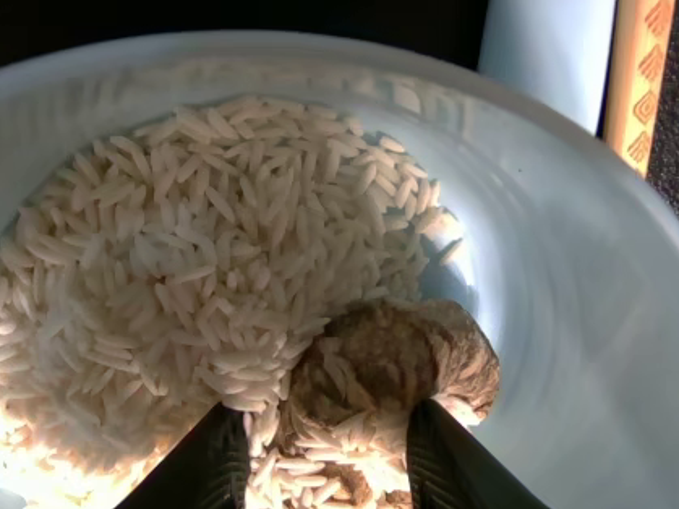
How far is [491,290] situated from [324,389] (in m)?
0.040

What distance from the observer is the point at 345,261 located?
0.304 feet

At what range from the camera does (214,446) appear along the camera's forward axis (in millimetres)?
75

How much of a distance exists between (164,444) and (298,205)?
4.9cm

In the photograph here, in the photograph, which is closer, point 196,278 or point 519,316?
point 196,278

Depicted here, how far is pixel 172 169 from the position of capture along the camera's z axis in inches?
3.31

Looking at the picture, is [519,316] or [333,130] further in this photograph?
[519,316]

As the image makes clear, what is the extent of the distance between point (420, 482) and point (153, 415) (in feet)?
0.154

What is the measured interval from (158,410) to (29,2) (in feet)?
0.223

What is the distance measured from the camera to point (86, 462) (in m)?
0.093

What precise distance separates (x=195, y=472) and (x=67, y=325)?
37 mm

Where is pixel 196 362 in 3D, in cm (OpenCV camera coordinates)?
(-2.4, 1.8, 9.0)

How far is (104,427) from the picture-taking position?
92 millimetres

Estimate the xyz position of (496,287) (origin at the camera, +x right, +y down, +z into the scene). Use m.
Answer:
(0.031, 0.007, 0.106)

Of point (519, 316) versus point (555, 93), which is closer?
point (555, 93)

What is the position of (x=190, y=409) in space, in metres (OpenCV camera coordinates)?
(-0.026, 0.027, 0.092)

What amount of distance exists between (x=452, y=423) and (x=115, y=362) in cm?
5.7

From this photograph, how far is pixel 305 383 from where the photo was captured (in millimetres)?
90

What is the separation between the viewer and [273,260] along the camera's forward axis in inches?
3.51

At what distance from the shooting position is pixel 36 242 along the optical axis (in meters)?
0.084

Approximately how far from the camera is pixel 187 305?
8.8 centimetres
